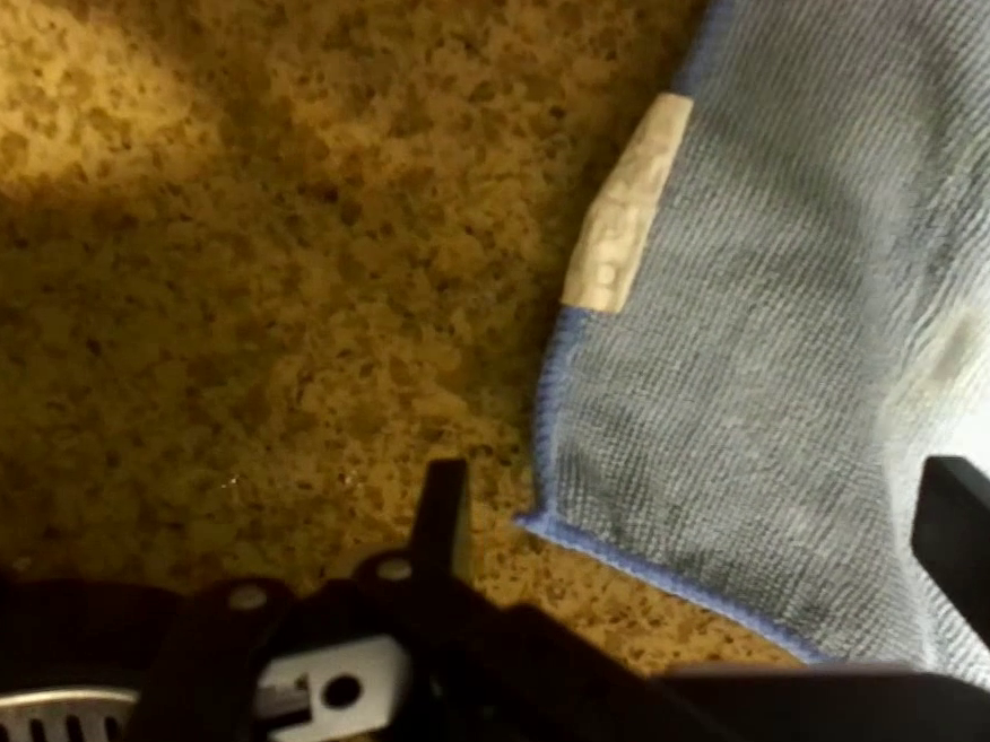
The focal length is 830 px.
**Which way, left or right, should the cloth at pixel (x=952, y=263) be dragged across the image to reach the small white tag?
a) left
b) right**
a

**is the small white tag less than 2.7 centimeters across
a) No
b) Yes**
b

